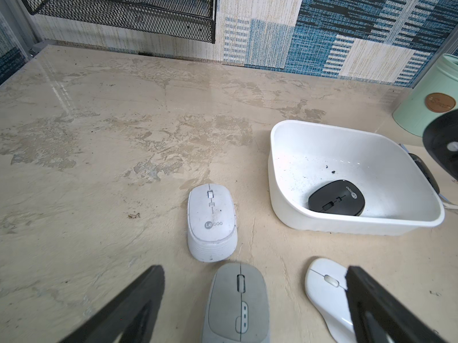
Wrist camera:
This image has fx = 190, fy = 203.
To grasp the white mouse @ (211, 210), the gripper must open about 5.4 cm.
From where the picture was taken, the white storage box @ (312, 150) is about 34.8 cm away.
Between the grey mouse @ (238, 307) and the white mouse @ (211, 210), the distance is 9.8 cm.
